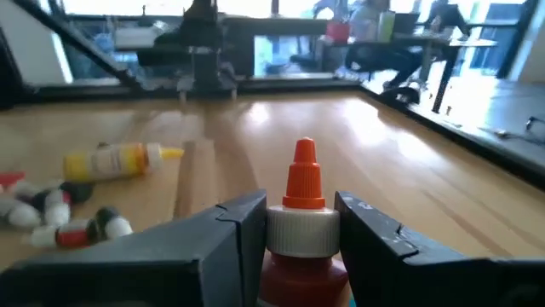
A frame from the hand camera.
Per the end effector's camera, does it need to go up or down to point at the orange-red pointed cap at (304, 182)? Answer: up
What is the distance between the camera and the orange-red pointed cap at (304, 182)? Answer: 3.9in
